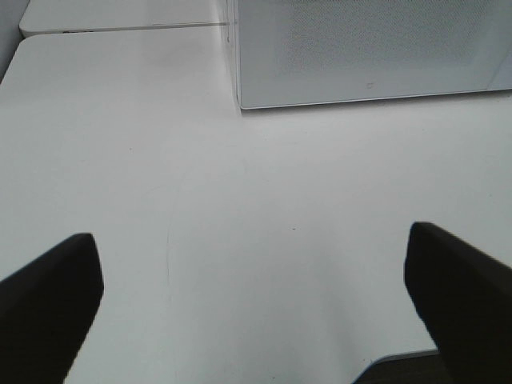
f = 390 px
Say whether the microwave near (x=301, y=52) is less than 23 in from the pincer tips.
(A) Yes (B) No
A

